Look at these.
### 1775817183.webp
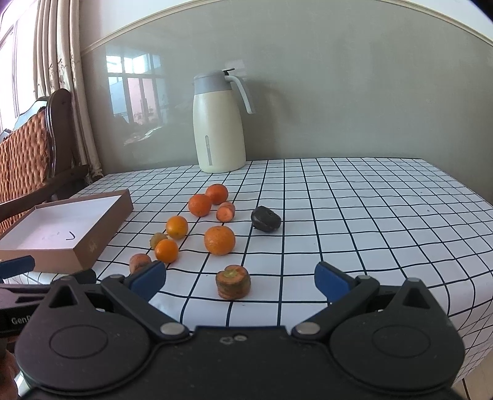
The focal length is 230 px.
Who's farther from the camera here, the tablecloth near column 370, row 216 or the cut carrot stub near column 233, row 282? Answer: tablecloth
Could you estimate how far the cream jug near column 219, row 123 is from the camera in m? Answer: 0.553
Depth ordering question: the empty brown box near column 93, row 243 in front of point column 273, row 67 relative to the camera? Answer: yes
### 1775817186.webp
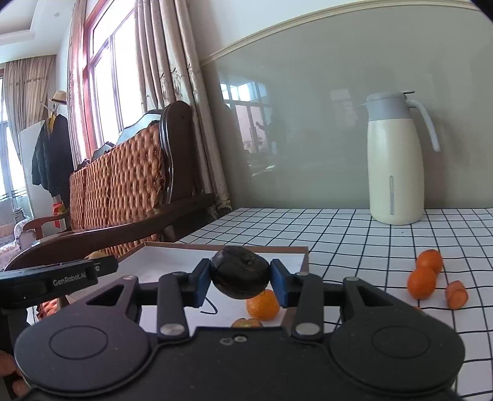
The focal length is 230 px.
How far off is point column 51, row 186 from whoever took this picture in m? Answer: 1.653
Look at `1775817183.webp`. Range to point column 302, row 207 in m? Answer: 0.386
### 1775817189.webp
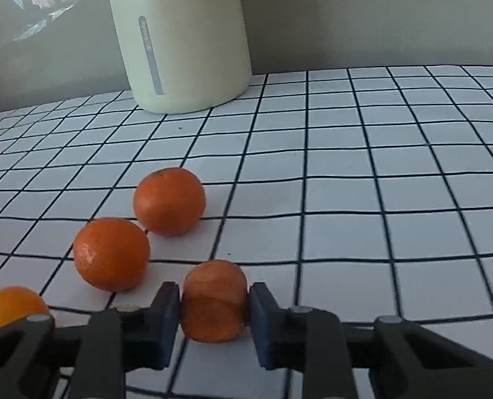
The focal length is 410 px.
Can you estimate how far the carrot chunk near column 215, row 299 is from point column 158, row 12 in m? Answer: 0.307
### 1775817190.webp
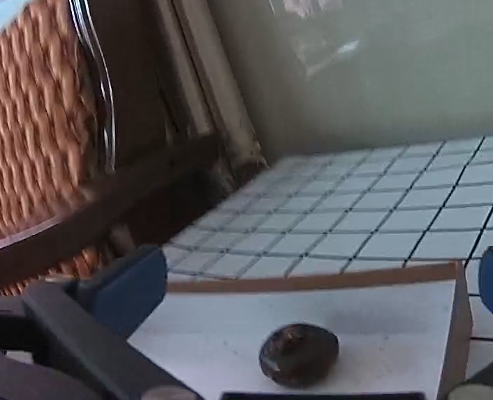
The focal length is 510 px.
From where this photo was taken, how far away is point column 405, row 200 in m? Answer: 0.460
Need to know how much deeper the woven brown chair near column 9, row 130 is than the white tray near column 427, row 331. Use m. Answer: 0.569
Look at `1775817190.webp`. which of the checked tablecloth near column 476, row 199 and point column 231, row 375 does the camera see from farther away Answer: checked tablecloth near column 476, row 199
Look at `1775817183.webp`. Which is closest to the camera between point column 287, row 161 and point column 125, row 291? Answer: point column 125, row 291
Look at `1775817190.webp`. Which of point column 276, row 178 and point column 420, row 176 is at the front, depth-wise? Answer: point column 420, row 176
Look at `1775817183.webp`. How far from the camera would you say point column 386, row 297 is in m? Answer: 0.073
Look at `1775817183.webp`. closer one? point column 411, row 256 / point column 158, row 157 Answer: point column 411, row 256
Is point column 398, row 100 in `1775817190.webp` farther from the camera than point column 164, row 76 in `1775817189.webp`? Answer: yes
